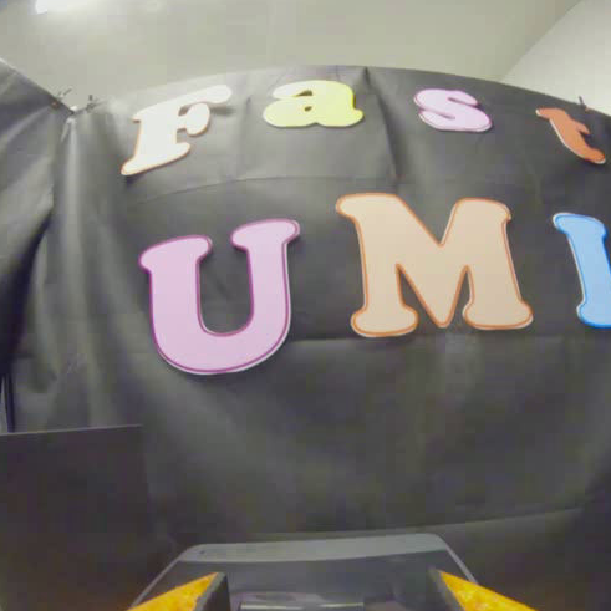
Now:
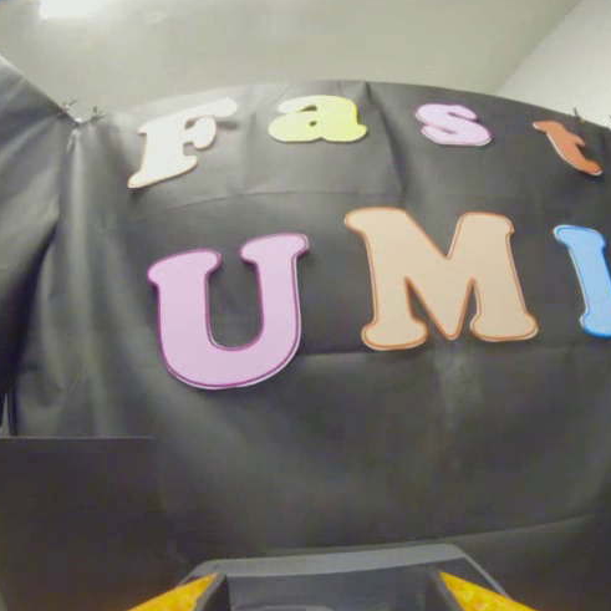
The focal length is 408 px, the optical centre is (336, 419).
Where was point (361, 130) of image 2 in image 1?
[357, 115]
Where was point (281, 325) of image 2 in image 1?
[272, 311]
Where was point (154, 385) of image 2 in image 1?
[147, 370]
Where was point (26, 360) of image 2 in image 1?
[22, 347]
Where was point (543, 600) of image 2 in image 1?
[531, 590]
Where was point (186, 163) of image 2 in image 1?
[178, 150]
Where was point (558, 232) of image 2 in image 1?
[557, 220]
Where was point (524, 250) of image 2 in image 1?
[521, 238]
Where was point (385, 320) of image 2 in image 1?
[375, 306]
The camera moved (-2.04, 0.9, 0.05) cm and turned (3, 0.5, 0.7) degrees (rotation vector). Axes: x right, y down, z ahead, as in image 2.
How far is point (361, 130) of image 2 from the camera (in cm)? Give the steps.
In image 1: (357, 115)
Lens distortion: too large to triangulate
Depth: about 59.3 cm
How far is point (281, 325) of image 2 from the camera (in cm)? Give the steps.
In image 1: (272, 311)
Lens distortion: too large to triangulate
Depth: about 56.8 cm
